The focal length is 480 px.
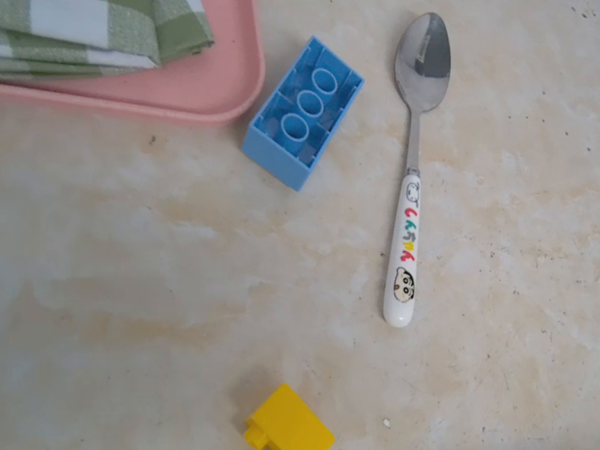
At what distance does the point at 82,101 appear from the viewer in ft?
0.708

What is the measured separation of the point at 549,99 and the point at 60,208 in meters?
0.327

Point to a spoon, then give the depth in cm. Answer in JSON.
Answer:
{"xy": [411, 178], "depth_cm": 26.7}

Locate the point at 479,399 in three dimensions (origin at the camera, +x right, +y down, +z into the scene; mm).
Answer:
(98, 89, 237)

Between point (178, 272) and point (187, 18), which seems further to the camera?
point (187, 18)

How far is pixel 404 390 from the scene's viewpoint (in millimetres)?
225

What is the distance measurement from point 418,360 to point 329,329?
0.051 m

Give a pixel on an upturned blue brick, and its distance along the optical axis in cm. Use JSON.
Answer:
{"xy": [304, 113], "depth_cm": 23.7}

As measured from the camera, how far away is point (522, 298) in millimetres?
274

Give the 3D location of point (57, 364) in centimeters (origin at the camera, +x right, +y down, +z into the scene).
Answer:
(-8.7, 5.0, 18.6)

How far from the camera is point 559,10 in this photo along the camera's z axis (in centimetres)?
40.2

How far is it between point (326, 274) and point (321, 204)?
0.116 ft

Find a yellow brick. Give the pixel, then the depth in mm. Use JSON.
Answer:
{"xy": [290, 431], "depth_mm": 187}

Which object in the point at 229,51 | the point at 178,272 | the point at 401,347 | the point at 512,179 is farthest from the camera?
the point at 512,179

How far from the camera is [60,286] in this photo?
0.197m

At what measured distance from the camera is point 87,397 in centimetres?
18.4

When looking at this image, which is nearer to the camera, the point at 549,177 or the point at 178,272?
the point at 178,272

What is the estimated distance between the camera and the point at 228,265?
0.727 feet

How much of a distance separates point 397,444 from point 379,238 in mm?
100

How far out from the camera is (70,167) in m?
0.216

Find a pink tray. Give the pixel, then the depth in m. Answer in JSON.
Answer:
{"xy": [140, 99], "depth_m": 0.235}
